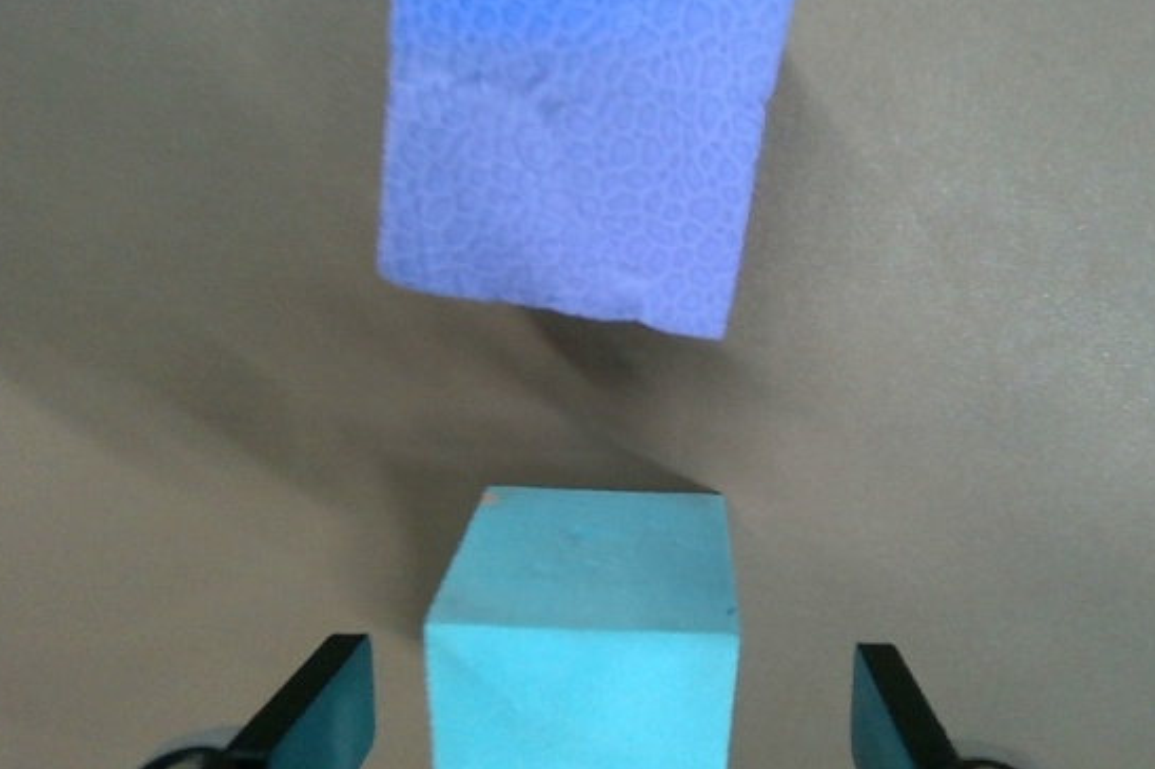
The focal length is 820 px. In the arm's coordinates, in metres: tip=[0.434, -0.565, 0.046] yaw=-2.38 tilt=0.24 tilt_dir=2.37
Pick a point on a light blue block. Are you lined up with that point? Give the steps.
Light blue block: at (582, 622)
Going straight down, the gripper lands at: (615, 682)
Error right in the image ≈ -0.005 m
Error up in the image ≈ 0.016 m
Image right, in the arm's axes = (cos(yaw), sin(yaw)) = (cos(-2.38), sin(-2.38)) = (-0.724, -0.690)
Image up, in the arm's axes = (-sin(yaw), cos(yaw)) = (0.690, -0.724)
Move = error right × image right + error up × image up = -0.005 × (-0.724, -0.690) + 0.016 × (0.690, -0.724) = (0.015, -0.008) m
Goal = tip + move = (0.434, -0.565) + (0.015, -0.008) = (0.449, -0.573) m
Length of the move = √(0.015² + (-0.008)²) = 0.017 m
Lined up (within 0.02 m)? 0.017 < 0.02, so yes
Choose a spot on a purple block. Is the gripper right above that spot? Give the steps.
Purple block: at (582, 85)
Going straight down, the gripper lands at: (615, 682)
Error right in the image ≈ 0.000 m
Error up in the image ≈ 0.113 m
Image right, in the arm's axes = (cos(yaw), sin(yaw)) = (cos(-2.38), sin(-2.38)) = (-0.724, -0.690)
Image up, in the arm's axes = (-sin(yaw), cos(yaw)) = (0.690, -0.724)
Move = error right × image right + error up × image up = 0.000 × (-0.724, -0.690) + 0.113 × (0.690, -0.724) = (0.078, -0.082) m
Goal = tip + move = (0.434, -0.565) + (0.078, -0.082) = (0.512, -0.647) m
Length of the move = √(0.078² + (-0.082)²) = 0.113 m
Lined up (within 0.02 m)? 0.113 ≥ 0.02, so no
